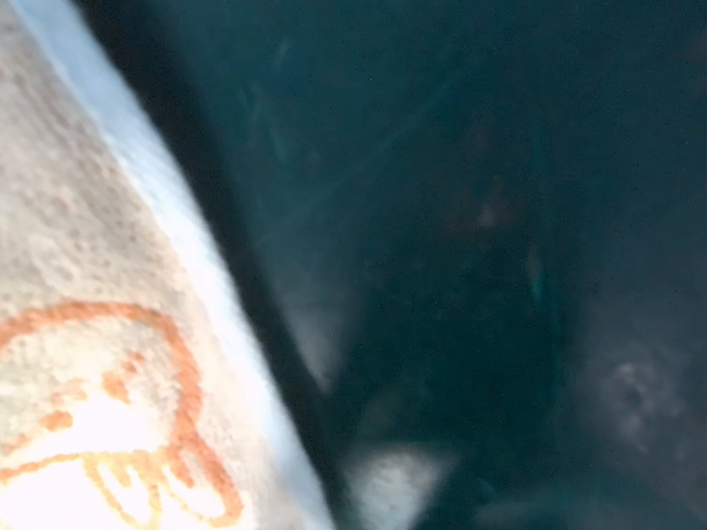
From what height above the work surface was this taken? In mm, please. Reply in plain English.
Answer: It's 67 millimetres up.
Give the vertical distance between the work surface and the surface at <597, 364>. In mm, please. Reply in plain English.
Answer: Its height is 0 millimetres.
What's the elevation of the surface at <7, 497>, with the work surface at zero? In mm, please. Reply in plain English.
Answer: It's 16 millimetres up.
